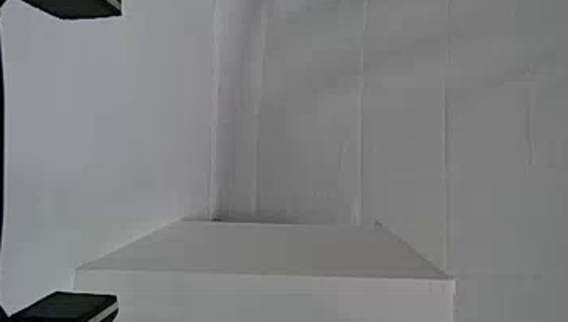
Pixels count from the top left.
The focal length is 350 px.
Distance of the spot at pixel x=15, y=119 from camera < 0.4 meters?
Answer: Yes
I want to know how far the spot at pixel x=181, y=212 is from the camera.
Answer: About 0.698 meters
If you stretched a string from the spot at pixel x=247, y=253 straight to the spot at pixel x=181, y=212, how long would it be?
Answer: About 0.298 meters
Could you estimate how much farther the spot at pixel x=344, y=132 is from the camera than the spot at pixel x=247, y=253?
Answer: About 0.482 meters
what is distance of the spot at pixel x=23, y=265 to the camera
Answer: About 0.310 meters
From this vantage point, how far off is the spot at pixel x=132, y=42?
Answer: About 0.495 meters
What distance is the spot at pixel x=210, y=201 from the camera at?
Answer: About 0.896 meters
